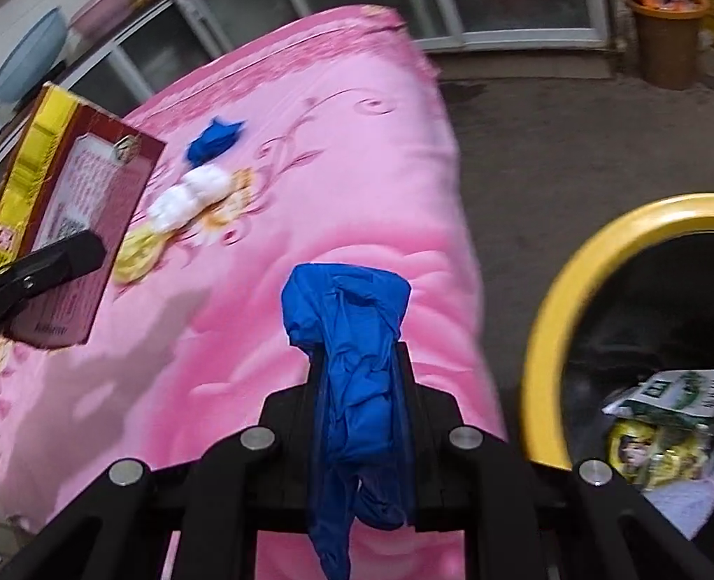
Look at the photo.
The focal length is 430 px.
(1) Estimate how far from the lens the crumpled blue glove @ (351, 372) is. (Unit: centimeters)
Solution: Maybe 11.2 centimeters.
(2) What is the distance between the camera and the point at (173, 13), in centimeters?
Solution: Depth: 159.6 centimeters.
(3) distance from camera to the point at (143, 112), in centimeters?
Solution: The depth is 75.1 centimeters.
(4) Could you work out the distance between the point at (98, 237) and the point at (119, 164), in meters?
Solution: Approximately 0.033 meters.
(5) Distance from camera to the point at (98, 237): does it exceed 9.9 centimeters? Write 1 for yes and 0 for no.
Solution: 1
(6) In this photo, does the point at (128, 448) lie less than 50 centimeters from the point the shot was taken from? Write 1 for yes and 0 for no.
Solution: 1
